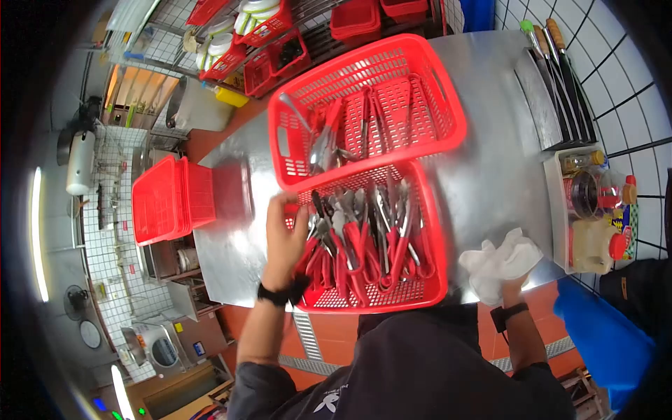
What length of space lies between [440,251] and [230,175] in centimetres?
91.2

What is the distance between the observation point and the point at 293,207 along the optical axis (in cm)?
61.9

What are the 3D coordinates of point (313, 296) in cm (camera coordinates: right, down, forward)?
(-11.9, 23.0, 58.0)

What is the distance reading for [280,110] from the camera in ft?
1.764

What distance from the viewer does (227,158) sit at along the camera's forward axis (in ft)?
2.873

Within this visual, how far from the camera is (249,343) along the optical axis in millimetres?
311

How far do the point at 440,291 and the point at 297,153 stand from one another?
20.80 inches

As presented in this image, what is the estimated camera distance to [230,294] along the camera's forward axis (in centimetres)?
91.8

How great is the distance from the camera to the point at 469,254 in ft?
1.557

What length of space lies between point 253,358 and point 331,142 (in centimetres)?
54.6

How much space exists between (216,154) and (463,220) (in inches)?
43.78

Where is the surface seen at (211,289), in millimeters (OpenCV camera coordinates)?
(-835, 424, 996)

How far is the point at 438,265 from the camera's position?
425mm

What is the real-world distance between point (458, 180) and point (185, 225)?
1026mm

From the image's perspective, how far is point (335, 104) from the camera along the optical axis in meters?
0.571

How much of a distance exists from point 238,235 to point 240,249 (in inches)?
2.43

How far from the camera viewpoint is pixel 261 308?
0.323m

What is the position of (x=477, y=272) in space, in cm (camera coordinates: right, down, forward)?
(30.9, 14.0, 46.5)
